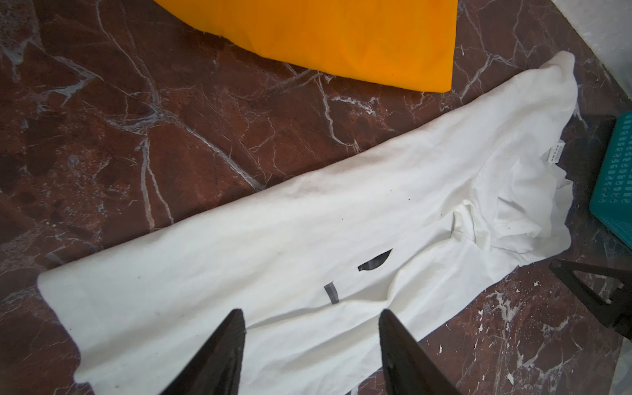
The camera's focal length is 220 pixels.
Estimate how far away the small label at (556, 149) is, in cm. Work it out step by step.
Real size ~ 3.8 cm
Opposite edges: (551, 163), (560, 140)
Apparent size = sqrt((560 - 551)**2 + (163 - 140)**2) = 25 px
Depth = focal length * real size / apparent size = 220 * 3.8 / 25 = 33.4 cm
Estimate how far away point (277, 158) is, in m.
0.221
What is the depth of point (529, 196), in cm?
33.9
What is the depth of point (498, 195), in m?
0.316
